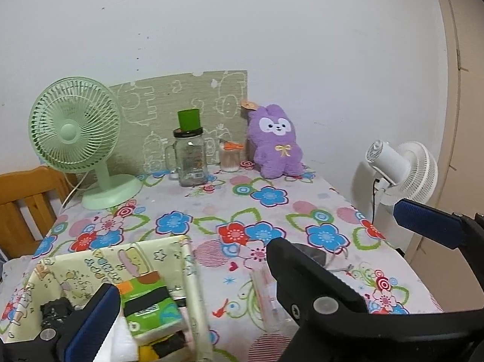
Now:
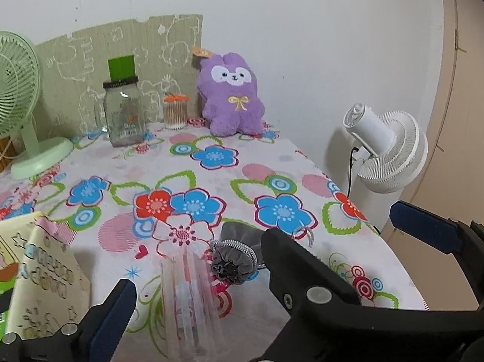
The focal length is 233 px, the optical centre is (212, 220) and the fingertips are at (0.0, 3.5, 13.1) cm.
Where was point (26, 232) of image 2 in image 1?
[168, 249]
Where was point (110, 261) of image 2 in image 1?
[210, 273]
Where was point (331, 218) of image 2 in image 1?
[359, 239]
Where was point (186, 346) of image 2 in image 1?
[279, 320]
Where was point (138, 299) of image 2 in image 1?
[237, 296]
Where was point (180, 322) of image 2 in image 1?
[274, 306]
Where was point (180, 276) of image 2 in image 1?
[267, 279]
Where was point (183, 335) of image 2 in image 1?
[276, 313]
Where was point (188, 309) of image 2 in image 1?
[276, 298]
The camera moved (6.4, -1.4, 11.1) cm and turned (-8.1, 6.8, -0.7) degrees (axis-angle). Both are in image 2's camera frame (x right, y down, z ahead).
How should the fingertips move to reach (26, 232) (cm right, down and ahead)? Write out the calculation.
In image 1: (168, 249)
Lens distortion: too large to triangulate
Depth ≈ 13.5 cm
Right of the camera ≈ -14.1 cm
Down from the camera ≈ 0.9 cm
From the fingertips = (right, down, depth) - fingertips = (-14.1, 0.9, 13.5) - (0.0, 3.5, 13.1) = (-14.1, -2.6, 0.4) cm
Would the fingertips close on that exact spot? no
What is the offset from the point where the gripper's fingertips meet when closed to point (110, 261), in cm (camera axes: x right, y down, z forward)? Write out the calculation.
In image 1: (210, 273)
Lens distortion: too large to triangulate
Depth ≈ 22.6 cm
Right of the camera ≈ -10.8 cm
Down from the camera ≈ 4.3 cm
From the fingertips = (right, down, depth) - fingertips = (-10.8, 4.3, 22.6) - (0.0, 3.5, 13.1) = (-10.8, 0.8, 9.5) cm
Would the fingertips close on that exact spot? no
